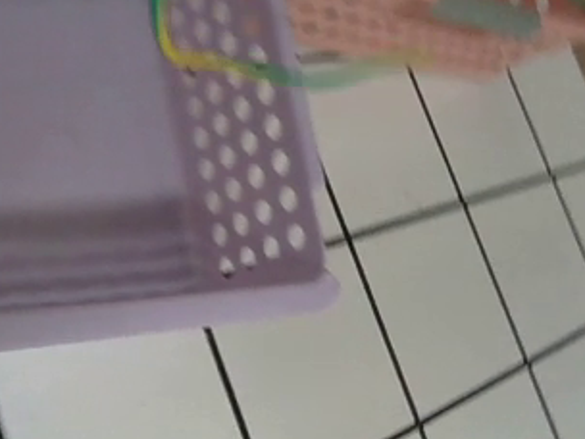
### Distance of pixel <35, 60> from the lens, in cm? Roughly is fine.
32 cm

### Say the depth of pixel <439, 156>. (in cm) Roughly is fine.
47 cm

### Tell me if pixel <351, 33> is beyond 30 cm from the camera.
yes

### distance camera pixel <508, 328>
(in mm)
454 mm

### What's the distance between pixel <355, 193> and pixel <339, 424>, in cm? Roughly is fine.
12 cm

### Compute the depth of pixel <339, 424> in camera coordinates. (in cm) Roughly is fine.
36 cm

